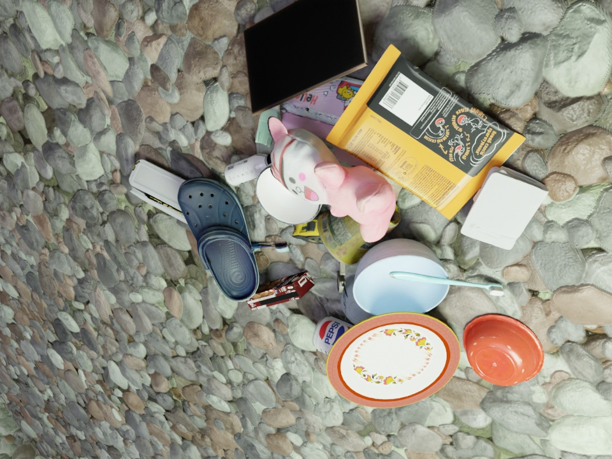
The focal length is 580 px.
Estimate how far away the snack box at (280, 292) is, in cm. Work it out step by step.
Endpoints: (246, 301), (313, 281)
True span ≈ 13.6 cm
Span in pixels = sqrt((313 - 246)^2 + (301 - 281)^2) = 70 px
Distance from the camera = focal length * true span / span in pixels = 580 * 13.6 / 70 = 112.7 cm
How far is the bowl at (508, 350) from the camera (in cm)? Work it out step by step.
Endpoints: (464, 348), (543, 348)
True span ≈ 12.6 cm
Span in pixels = 543 - 464 = 79 px
Distance from the camera = focal length * true span / span in pixels = 580 * 12.6 / 79 = 92.5 cm
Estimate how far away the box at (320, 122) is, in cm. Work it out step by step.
Endpoints: (345, 76), (345, 165)
True span ≈ 13.8 cm
Span in pixels = 165 - 76 = 89 px
Distance from the camera = focal length * true span / span in pixels = 580 * 13.8 / 89 = 89.9 cm
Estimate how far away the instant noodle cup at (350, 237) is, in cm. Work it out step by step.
Endpoints: (316, 224), (400, 218)
True span ≈ 13.4 cm
Span in pixels = sqrt((400 - 316)^2 + (224 - 218)^2) = 84 px
Distance from the camera = focal length * true span / span in pixels = 580 * 13.4 / 84 = 92.5 cm
